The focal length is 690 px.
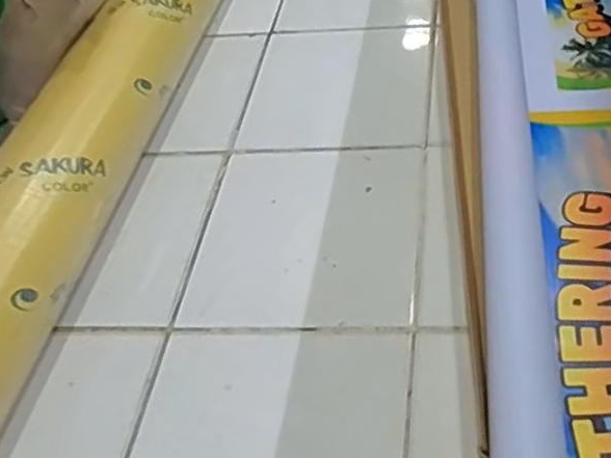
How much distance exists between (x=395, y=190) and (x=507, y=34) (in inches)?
14.74

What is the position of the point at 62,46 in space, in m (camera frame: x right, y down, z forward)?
(-0.363, -0.284, 1.107)

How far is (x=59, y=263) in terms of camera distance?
2.926 ft

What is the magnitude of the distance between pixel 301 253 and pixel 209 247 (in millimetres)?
133

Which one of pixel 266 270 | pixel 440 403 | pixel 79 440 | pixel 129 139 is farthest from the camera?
pixel 129 139

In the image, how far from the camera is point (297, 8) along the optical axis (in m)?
1.315

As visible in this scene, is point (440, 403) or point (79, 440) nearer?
point (440, 403)

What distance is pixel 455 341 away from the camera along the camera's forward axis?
2.618 feet

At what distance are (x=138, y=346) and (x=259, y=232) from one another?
0.203m

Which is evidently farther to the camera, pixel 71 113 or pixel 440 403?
pixel 71 113

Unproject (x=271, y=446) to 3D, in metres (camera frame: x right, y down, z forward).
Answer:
(-0.030, 0.230, 0.786)

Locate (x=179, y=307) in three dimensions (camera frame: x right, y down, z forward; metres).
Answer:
(-0.152, 0.095, 0.925)

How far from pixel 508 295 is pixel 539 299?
1.49 inches

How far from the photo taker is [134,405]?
2.808ft

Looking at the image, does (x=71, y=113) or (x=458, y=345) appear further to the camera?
(x=71, y=113)

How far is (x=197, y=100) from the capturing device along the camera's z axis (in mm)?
1186

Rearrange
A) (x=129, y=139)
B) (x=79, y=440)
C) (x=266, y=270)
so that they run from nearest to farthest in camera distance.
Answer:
(x=79, y=440)
(x=266, y=270)
(x=129, y=139)

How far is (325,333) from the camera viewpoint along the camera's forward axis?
0.851 meters

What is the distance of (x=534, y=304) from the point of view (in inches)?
29.74

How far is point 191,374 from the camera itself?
860mm

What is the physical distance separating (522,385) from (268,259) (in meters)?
0.380

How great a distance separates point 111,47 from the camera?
106.8cm

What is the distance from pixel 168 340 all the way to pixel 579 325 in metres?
0.494
